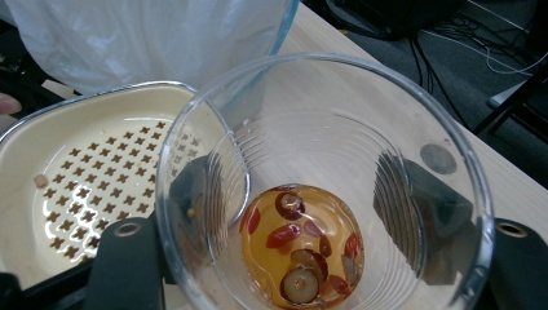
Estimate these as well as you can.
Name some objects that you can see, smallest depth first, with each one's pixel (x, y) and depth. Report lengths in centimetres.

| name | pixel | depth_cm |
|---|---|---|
| cream plastic basket | [78, 167] | 19.8 |
| white plastic bag | [88, 45] | 20.0 |
| black cable | [431, 80] | 150.4 |
| black cable | [347, 25] | 172.1 |

